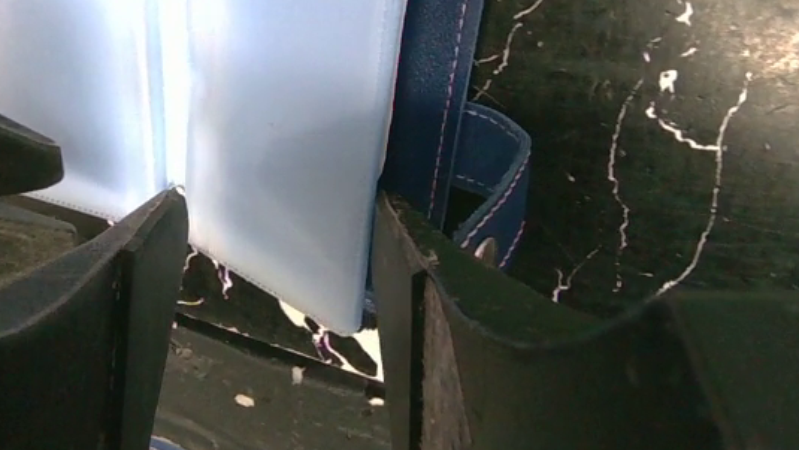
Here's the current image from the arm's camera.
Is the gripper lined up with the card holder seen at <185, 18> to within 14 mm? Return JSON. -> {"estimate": false}
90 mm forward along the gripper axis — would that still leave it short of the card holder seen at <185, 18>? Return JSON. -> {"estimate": false}
